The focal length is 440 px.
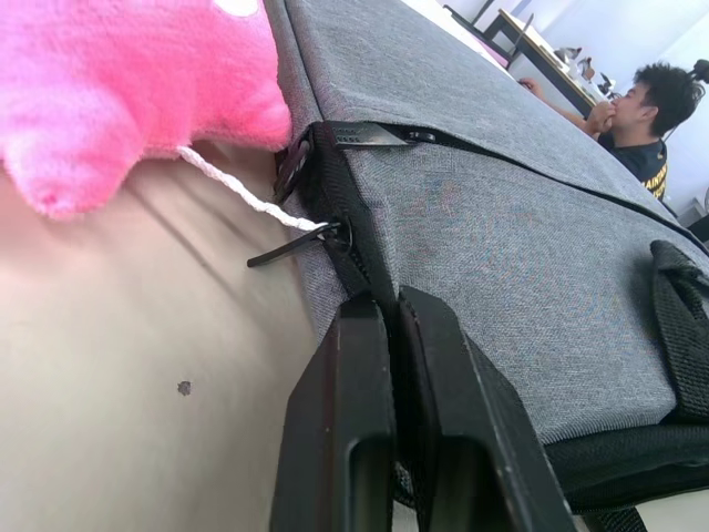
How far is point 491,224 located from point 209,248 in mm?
79

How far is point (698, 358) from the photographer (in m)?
0.13

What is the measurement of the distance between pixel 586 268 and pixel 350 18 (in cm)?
13.8

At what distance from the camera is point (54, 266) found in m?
0.09

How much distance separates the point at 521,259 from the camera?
0.405 feet

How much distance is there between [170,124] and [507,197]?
103 mm

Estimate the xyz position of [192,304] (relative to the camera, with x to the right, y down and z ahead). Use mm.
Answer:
(-38, 9, 105)

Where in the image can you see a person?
[638,116]

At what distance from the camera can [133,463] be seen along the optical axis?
0.264 feet

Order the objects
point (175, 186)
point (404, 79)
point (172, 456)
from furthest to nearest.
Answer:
point (404, 79) → point (175, 186) → point (172, 456)

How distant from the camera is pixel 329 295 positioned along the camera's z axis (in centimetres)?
9.9

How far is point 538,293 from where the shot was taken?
119 millimetres

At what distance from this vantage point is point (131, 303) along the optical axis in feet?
0.32

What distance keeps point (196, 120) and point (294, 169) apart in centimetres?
2.7

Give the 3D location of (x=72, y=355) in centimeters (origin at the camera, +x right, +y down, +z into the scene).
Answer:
(-5.5, 1.8, 8.5)

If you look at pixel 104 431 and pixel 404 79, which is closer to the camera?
pixel 104 431

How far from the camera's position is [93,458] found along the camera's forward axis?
0.08 metres

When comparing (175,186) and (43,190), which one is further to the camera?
(175,186)
